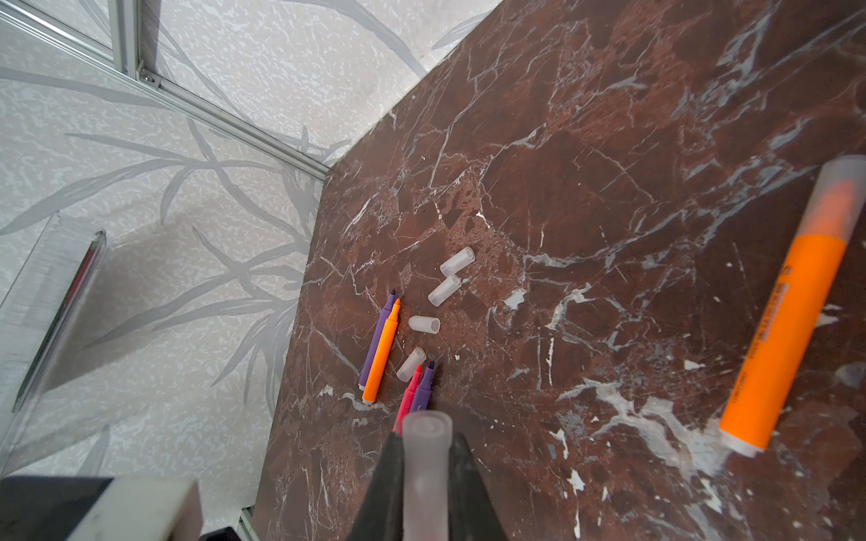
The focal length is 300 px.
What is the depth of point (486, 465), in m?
0.241
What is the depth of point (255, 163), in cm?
72.3
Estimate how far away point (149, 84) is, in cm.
59.1
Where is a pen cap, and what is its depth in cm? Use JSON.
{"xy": [426, 468], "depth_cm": 8.6}
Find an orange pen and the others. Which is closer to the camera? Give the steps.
Orange pen: at (382, 355), depth ≈ 36.9 cm
Others: at (410, 364), depth ≈ 32.5 cm
Compare the depths: 32.5 < 36.9
Closer to the camera: others
